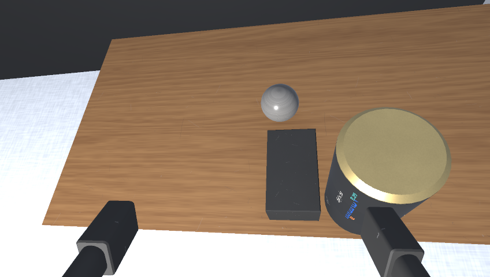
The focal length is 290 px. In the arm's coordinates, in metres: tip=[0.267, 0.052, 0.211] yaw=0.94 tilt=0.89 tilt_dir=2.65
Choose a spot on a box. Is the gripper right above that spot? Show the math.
Box: at (292, 175)
Spot straight below the gripper: (281, 260)
Gap right in the image: about 0.015 m
Gap up in the image: about 0.069 m
Image right, in the arm's axes = (cos(yaw), sin(yaw)) = (cos(0.94), sin(0.94)) = (0.590, 0.808)
Image up, in the arm's axes = (-sin(yaw), cos(yaw)) = (-0.808, 0.590)
Move = gap right * image right + gap up * image up = 0.015 * (0.590, 0.808) + 0.069 * (-0.808, 0.590) = (-0.047, 0.053) m
Goal = tip + move = (0.267, 0.052) + (-0.047, 0.053) = (0.220, 0.105) m
Distance to move = sqrt((-0.047)^2 + 0.053^2) = 0.071 m
Lined up (within 0.02 m)? 0.071 >= 0.02, so no
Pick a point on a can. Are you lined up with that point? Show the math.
Can: at (385, 165)
Spot straight below the gripper: (281, 260)
Gap right in the image: about 0.071 m
Gap up in the image: about 0.044 m
Image right, in the arm's axes = (cos(yaw), sin(yaw)) = (cos(0.94), sin(0.94)) = (0.590, 0.808)
Image up, in the arm's axes = (-sin(yaw), cos(yaw)) = (-0.808, 0.590)
Move = gap right * image right + gap up * image up = 0.071 * (0.590, 0.808) + 0.044 * (-0.808, 0.590) = (0.006, 0.083) m
Goal = tip + move = (0.267, 0.052) + (0.006, 0.083) = (0.273, 0.135) m
Distance to move = sqrt(0.006^2 + 0.083^2) = 0.083 m
Lined up (within 0.02 m)? 0.083 >= 0.02, so no
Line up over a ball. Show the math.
Ball: at (279, 103)
Spot straight below the gripper: (281, 260)
Gap right in the image: about 0.005 m
Gap up in the image: about 0.151 m
Image right, in the arm's axes = (cos(yaw), sin(yaw)) = (cos(0.94), sin(0.94)) = (0.590, 0.808)
Image up, in the arm's axes = (-sin(yaw), cos(yaw)) = (-0.808, 0.590)
Move = gap right * image right + gap up * image up = 0.005 * (0.590, 0.808) + 0.151 * (-0.808, 0.590) = (-0.119, 0.093) m
Goal = tip + move = (0.267, 0.052) + (-0.119, 0.093) = (0.148, 0.145) m
Distance to move = sqrt((-0.119)^2 + 0.093^2) = 0.151 m
Lined up already (within 0.02 m)? 0.151 >= 0.02, so no
